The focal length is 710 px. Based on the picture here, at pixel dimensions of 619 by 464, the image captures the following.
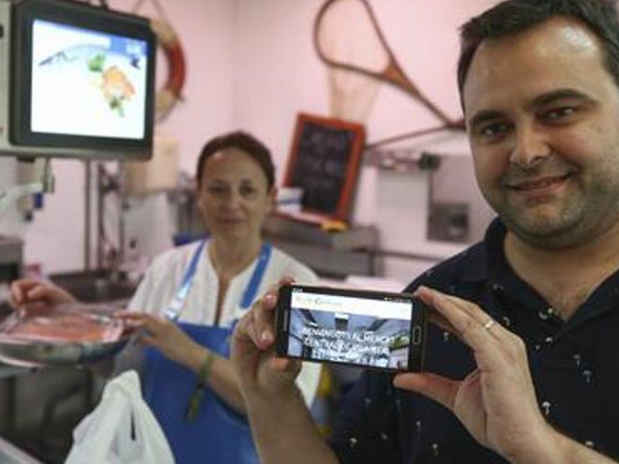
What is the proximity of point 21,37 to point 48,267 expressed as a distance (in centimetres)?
253

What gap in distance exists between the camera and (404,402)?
1.11m

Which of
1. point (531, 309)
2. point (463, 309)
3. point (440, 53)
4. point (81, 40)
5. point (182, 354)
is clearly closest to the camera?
point (463, 309)

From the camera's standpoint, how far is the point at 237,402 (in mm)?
1598

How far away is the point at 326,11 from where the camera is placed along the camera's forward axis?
11.9 ft

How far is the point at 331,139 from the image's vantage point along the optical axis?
3.64 m

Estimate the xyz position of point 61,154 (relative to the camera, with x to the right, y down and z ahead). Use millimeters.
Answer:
(-420, -132, 1208)

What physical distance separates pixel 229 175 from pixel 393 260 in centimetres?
180

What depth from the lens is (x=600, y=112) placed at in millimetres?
947

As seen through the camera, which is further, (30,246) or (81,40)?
(30,246)

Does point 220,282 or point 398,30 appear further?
point 398,30

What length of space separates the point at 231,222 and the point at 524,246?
2.97 ft

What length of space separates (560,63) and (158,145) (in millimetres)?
2765

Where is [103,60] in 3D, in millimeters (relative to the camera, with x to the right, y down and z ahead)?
(-361, -301, 1251)

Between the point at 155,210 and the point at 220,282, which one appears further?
the point at 155,210

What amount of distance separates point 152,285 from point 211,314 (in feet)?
0.67

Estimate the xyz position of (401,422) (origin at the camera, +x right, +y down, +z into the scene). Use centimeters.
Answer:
(15, 30, 112)

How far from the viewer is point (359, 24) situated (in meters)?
3.48

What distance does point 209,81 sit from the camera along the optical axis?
406 cm

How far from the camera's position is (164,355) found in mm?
1666

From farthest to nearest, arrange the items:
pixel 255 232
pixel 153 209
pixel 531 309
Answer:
1. pixel 153 209
2. pixel 255 232
3. pixel 531 309

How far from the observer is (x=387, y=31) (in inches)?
134

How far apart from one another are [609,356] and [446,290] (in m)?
0.28
